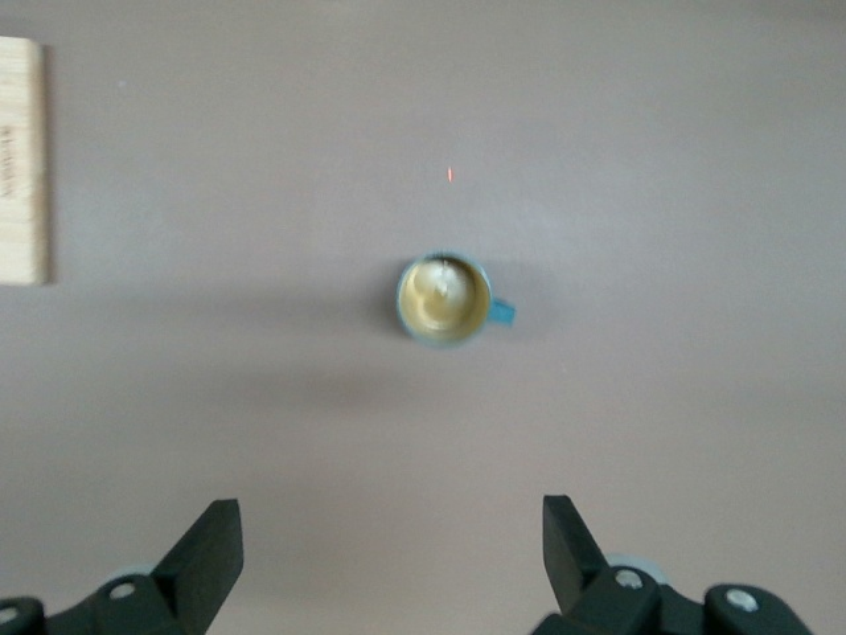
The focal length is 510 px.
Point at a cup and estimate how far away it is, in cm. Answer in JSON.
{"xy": [444, 298], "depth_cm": 52.9}
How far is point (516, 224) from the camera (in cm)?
52.2
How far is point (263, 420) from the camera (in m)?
0.544
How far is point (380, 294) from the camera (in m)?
0.530
